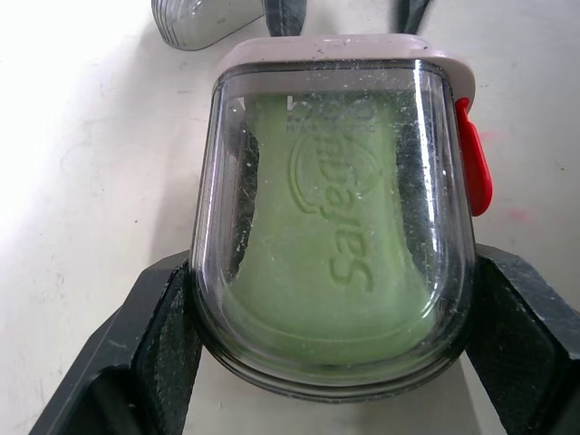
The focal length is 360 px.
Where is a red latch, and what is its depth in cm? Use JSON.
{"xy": [480, 189], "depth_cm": 9.5}
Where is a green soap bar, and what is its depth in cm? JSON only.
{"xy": [327, 289], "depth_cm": 7.3}
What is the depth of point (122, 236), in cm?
13.1
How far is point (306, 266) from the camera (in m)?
0.075
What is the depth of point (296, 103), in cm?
8.8
